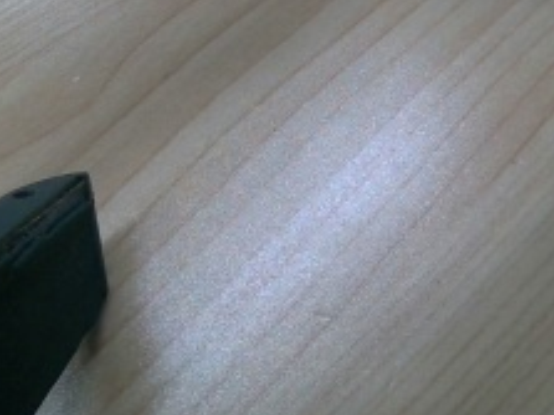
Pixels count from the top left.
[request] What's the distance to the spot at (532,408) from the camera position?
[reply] That's 8.7 centimetres.
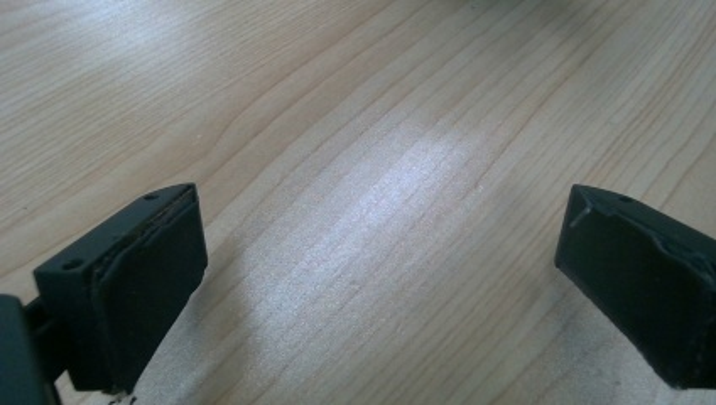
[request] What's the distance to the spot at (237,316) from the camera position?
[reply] That's 9.9 centimetres.
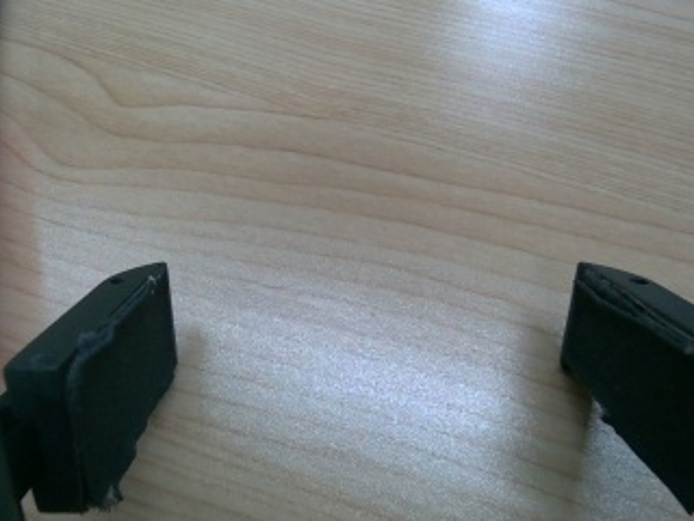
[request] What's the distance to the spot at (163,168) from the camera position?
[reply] That's 12.6 centimetres.
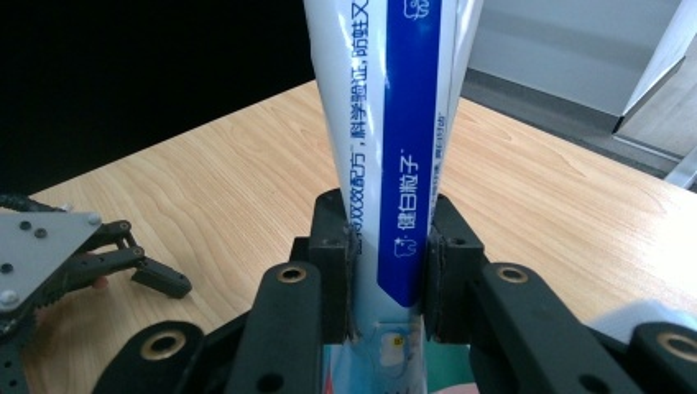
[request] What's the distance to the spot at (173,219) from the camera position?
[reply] That's 34.7 centimetres.
